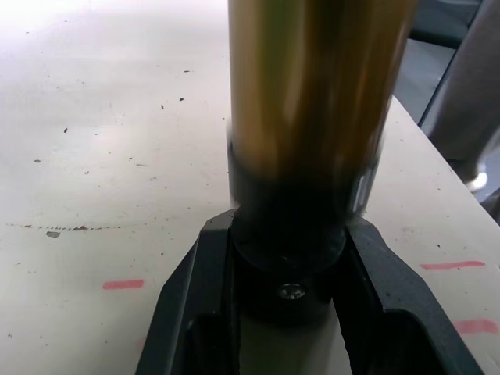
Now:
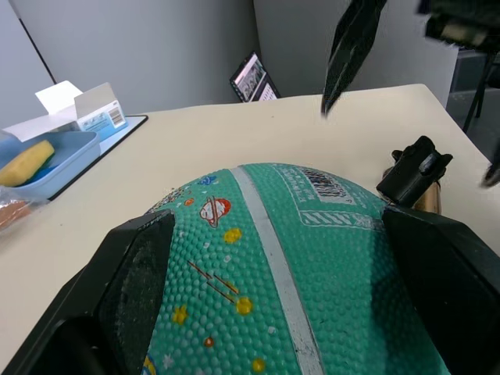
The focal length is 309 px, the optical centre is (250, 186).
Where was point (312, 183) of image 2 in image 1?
moved
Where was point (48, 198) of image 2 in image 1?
out of view
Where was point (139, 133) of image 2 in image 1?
out of view
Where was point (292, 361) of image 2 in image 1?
moved
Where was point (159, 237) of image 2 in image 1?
on the gripper
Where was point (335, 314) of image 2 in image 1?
moved
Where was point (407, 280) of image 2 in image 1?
on the gripper
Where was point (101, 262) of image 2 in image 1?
on the gripper
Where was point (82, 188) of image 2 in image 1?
out of view
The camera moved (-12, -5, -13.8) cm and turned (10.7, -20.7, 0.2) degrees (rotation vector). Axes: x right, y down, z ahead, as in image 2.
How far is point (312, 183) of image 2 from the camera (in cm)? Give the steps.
Same point in image 1: it moved, so can't triangulate
Depth ≈ 11.2 cm
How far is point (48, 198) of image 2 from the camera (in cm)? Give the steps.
Same point in image 1: out of view, so can't triangulate
Depth ≈ 45.6 cm
